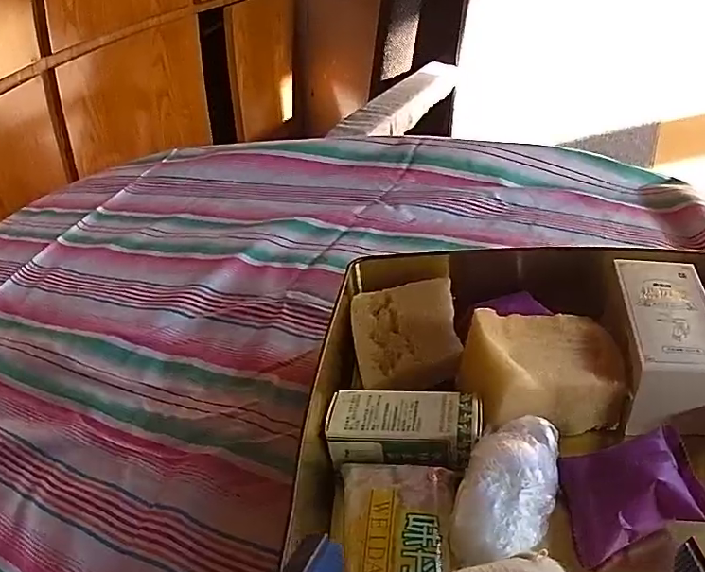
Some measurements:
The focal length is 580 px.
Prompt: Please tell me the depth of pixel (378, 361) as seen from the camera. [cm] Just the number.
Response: 31.0

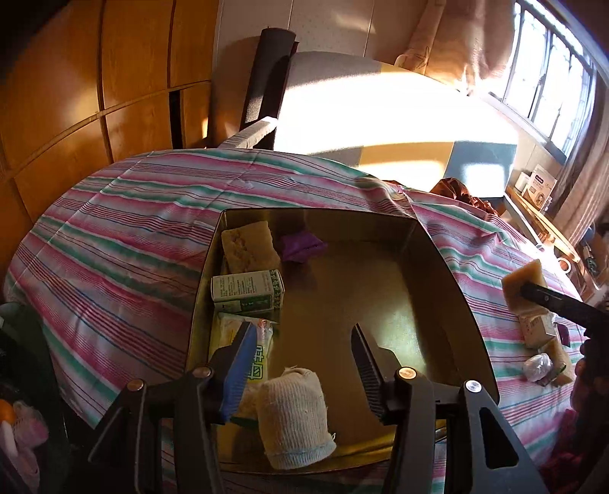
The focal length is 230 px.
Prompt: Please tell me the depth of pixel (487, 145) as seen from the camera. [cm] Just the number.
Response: 69.2

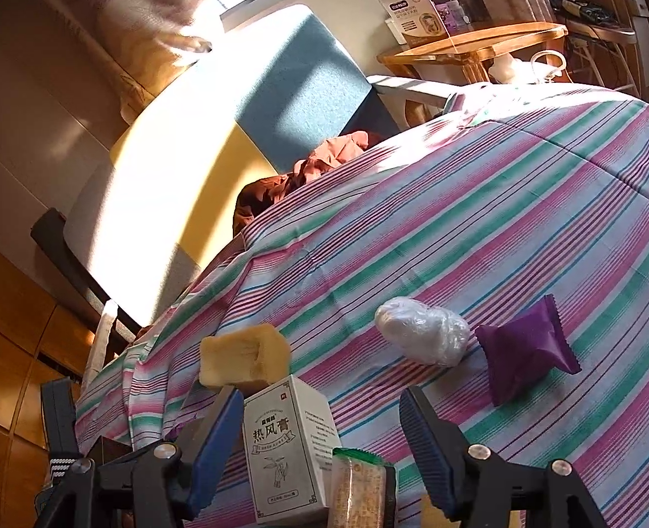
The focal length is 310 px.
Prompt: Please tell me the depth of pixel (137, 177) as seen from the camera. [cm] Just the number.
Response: 79.1

